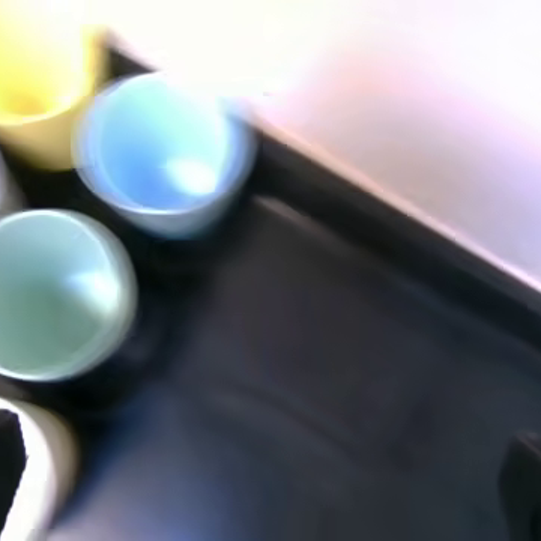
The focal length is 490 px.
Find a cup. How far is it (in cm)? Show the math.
Pixel: (164, 151)
Edges: (127, 219), (196, 90)
Apparent span = √((196 - 127)² + (219 - 90)²) = 146 px
True span ≈ 7.4 cm
Distance from the camera = focal length · true span / apparent span = 490 · 7.4 / 146 = 24.8 cm
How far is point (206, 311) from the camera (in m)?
0.308
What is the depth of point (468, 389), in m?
0.315
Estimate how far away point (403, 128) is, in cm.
31.5
